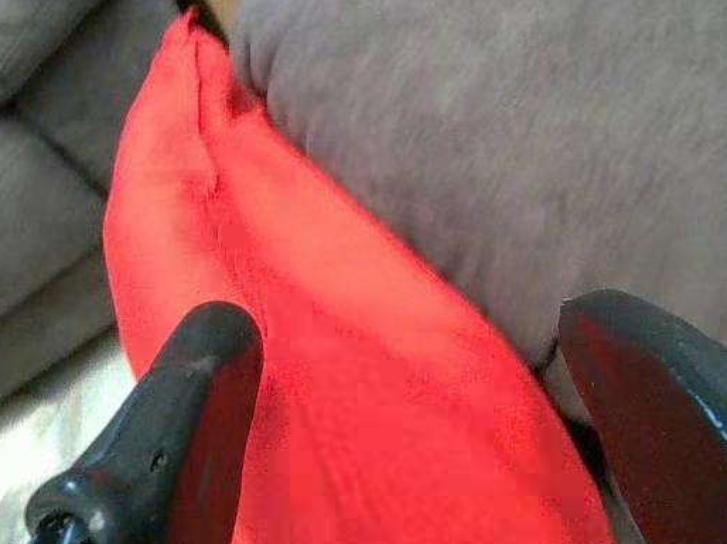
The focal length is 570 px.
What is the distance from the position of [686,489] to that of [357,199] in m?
0.145

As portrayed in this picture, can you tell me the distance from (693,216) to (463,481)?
98 millimetres

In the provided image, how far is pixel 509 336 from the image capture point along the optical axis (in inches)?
6.68

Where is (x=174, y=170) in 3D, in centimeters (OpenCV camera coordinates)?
(-7.0, -3.7, 21.1)

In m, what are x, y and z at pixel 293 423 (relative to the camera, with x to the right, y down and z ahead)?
(-0.014, 0.031, 0.115)

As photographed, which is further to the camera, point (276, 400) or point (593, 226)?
point (593, 226)

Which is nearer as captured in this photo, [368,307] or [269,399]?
[269,399]

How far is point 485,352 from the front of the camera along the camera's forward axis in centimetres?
15.1

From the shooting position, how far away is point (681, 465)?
0.072 meters

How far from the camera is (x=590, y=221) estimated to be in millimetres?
156

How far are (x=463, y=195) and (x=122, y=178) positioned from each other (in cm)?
13.1

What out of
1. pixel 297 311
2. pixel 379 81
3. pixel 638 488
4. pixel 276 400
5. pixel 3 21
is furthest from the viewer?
pixel 3 21

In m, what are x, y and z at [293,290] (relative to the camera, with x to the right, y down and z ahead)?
(-0.019, 0.005, 0.158)

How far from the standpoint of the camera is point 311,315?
147mm

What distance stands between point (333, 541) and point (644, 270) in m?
0.109

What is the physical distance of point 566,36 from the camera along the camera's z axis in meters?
0.161

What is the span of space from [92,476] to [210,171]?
164 mm

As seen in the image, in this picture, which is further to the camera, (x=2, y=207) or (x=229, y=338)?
(x=2, y=207)

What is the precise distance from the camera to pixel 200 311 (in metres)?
0.096

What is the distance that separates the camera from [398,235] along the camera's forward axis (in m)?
0.188

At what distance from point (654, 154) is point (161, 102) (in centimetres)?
21.0

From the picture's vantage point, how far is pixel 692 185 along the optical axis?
0.152 m

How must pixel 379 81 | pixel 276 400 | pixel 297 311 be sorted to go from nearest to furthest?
pixel 276 400 < pixel 297 311 < pixel 379 81
